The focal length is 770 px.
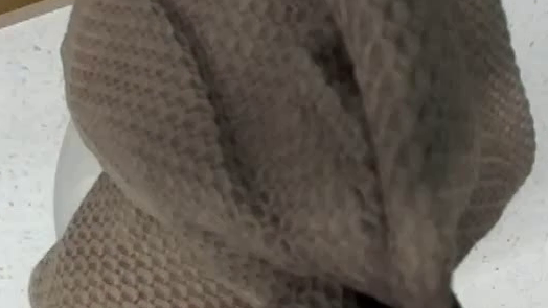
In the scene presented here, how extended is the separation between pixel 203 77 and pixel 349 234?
1.94 inches

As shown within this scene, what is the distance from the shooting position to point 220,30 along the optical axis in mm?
171

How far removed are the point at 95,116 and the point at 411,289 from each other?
0.268 feet

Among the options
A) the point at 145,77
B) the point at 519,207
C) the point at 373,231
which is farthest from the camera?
the point at 519,207

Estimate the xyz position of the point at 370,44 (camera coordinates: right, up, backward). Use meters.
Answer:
(0.018, 0.020, -0.149)

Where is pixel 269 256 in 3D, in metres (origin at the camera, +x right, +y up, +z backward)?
(-0.001, -0.021, -0.153)

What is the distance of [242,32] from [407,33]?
0.126 feet

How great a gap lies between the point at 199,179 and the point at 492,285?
0.395 metres

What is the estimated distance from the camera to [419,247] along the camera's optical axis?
13.8cm

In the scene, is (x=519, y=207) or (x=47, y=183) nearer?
(x=47, y=183)

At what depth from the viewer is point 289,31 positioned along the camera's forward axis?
166mm

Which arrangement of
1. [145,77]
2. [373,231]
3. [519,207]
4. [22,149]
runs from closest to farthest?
1. [373,231]
2. [145,77]
3. [22,149]
4. [519,207]

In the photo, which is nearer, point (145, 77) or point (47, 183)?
point (145, 77)

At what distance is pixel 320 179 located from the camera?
152 millimetres

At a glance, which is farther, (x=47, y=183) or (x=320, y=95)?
(x=47, y=183)

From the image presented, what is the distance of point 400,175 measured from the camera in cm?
14.2

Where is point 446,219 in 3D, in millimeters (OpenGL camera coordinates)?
(32, -12, -141)

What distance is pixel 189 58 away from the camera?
0.555 ft

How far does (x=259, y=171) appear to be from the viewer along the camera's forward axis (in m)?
0.159

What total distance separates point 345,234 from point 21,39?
271 mm

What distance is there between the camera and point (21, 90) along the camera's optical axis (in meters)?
0.378

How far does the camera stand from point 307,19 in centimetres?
16.6

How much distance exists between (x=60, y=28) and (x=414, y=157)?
0.271 metres
